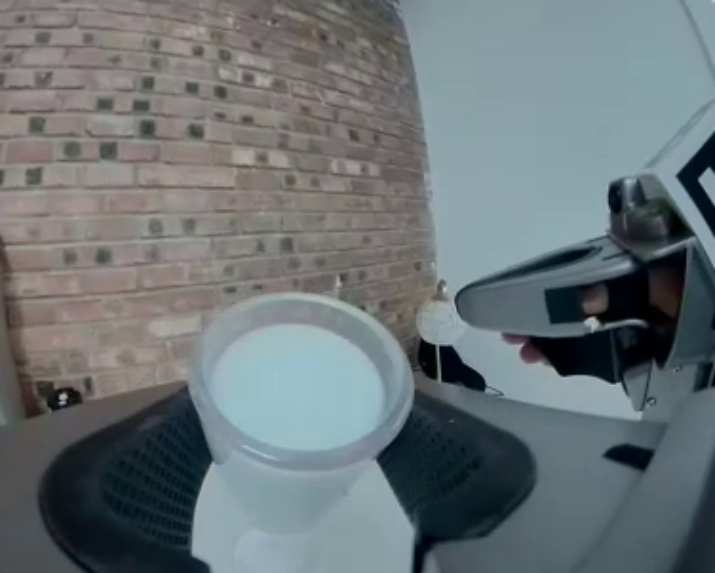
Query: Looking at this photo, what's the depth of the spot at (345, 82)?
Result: 834 mm.
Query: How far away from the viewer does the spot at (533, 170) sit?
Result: 947 mm.
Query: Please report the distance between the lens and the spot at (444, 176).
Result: 1150 mm.
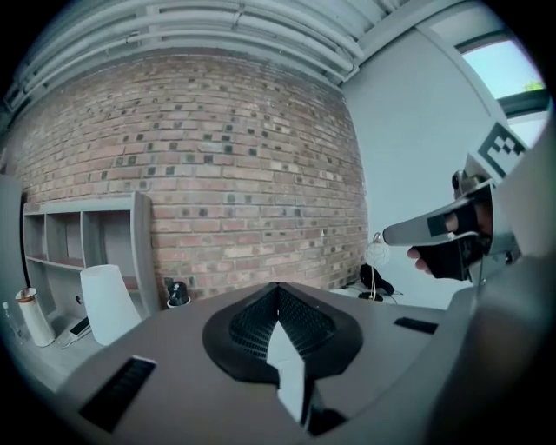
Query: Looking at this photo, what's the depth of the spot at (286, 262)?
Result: 644 mm.
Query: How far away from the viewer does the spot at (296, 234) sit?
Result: 674 mm.
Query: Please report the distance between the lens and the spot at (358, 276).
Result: 900 mm.
